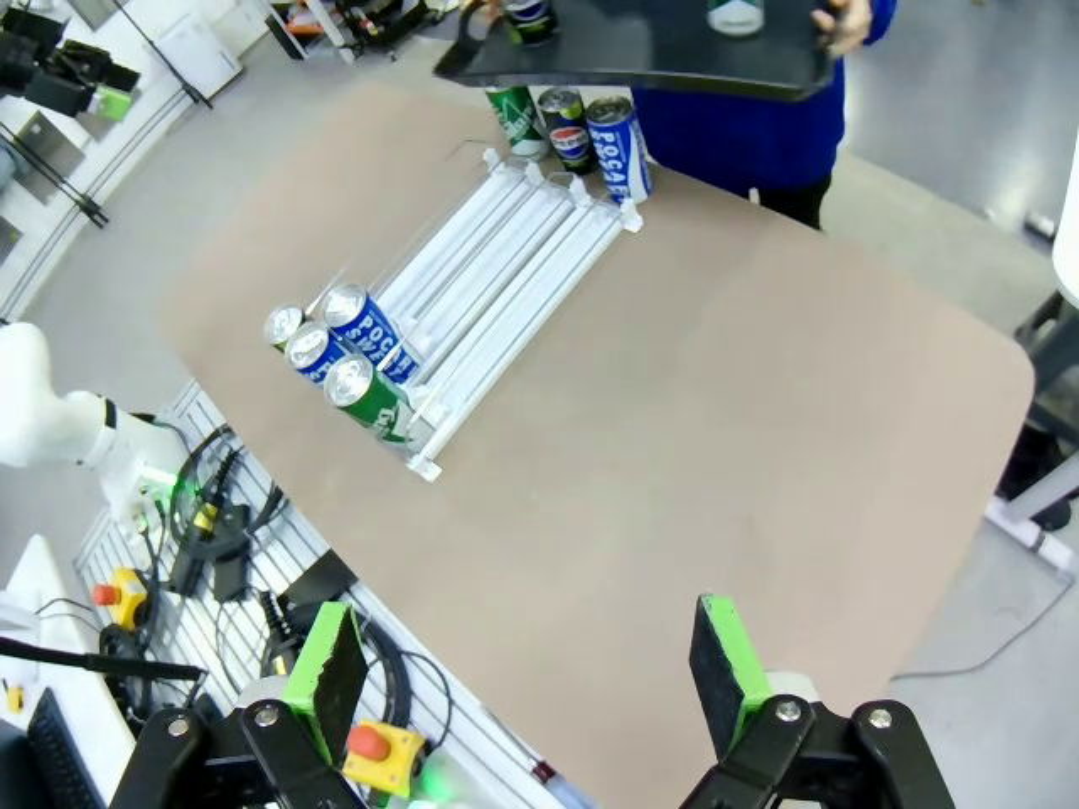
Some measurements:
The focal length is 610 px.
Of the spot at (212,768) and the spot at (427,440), the spot at (427,440) is lower.
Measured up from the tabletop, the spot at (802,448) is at zero millimetres.
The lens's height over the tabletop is five hundred forty-five millimetres.
